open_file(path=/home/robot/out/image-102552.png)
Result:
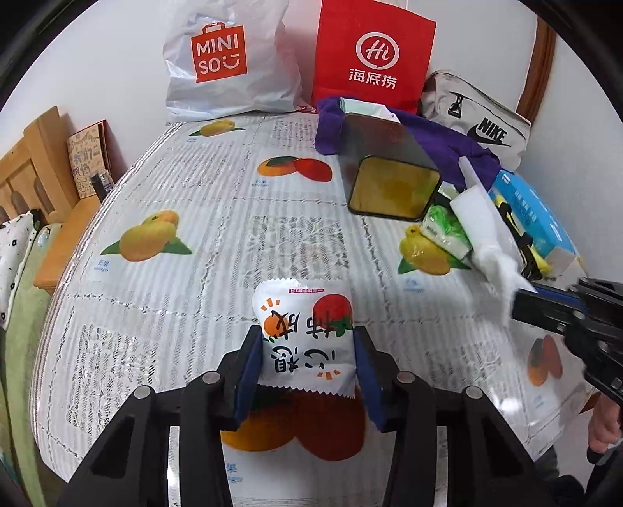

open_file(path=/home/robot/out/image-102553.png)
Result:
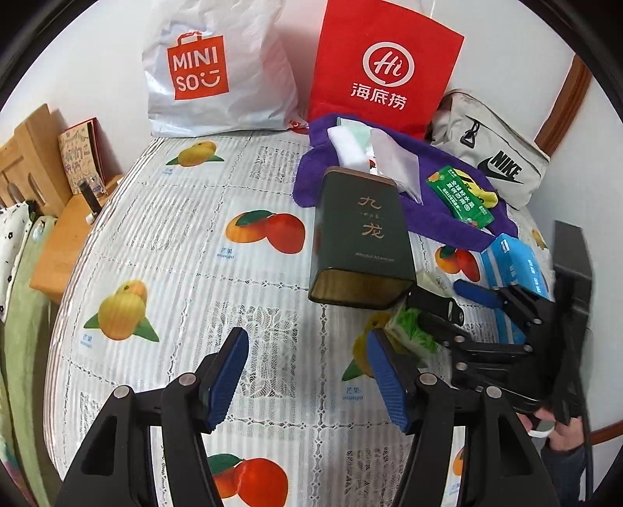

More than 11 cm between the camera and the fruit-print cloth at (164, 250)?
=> yep
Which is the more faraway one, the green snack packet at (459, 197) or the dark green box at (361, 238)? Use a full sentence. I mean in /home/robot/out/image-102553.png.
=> As for the green snack packet at (459, 197) and the dark green box at (361, 238), the farther away is the green snack packet.
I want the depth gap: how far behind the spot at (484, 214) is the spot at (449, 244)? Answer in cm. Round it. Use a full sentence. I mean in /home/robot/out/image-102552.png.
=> From the camera, the spot at (449, 244) is more distant than the spot at (484, 214) by 4 cm.
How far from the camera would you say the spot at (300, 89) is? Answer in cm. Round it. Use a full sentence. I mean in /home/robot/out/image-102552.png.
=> The distance between the camera and the spot at (300, 89) comes out to 36 cm.
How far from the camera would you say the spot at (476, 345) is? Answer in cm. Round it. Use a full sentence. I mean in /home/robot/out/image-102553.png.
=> The z-distance from the camera to the spot at (476, 345) is 14 cm.
